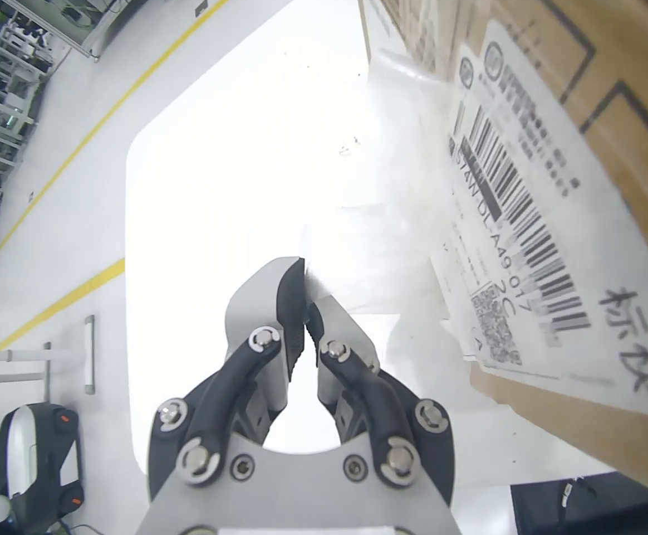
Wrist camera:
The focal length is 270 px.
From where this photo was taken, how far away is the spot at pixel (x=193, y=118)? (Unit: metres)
0.418 metres
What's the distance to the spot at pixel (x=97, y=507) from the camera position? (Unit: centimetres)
115.8 centimetres
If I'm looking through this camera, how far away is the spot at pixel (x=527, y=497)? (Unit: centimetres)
43.7 centimetres
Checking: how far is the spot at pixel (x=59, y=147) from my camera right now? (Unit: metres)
2.365 metres
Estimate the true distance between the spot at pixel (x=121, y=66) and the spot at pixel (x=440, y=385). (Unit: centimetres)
322.1 centimetres
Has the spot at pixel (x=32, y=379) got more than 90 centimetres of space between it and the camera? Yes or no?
yes
